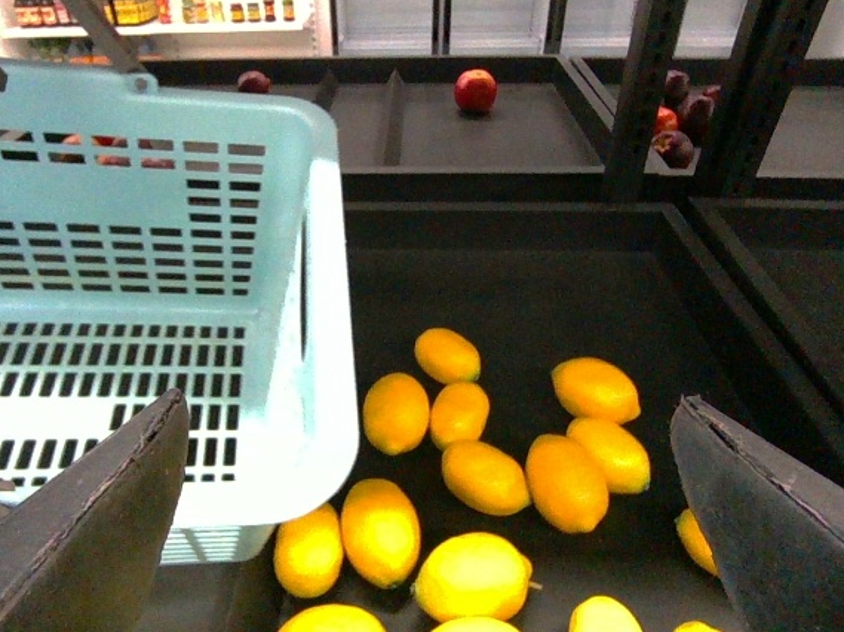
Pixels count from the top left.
How far across, left or right, is the small yellow fruit seen at 485,476 from the jaws (centimeters)? Format: JSON Positive means right. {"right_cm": 7.8}
How far from the camera would you say the small yellow fruit seen at 485,476 is (centimeters)? Format: JSON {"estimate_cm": 49.4}
in gripper-cam coordinates, is the small yellow fruit seen at 485,476 an up move or a down move? Format: JSON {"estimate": "down"}
